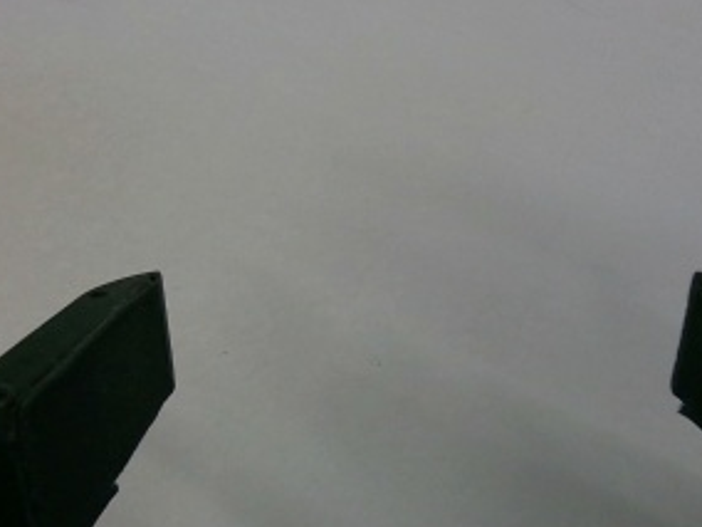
[INFO] farthest of pixel column 154, row 389 and pixel column 448, row 105: pixel column 448, row 105
[INFO] closer to camera (pixel column 312, row 330 vs pixel column 339, row 132): pixel column 312, row 330
[INFO] pixel column 233, row 1 distance from viewpoint (cm): 23.3
[INFO] lens-to-pixel column 683, row 456 distance (cm): 11.8
[INFO] camera range to pixel column 690, row 424 (cm): 12.2
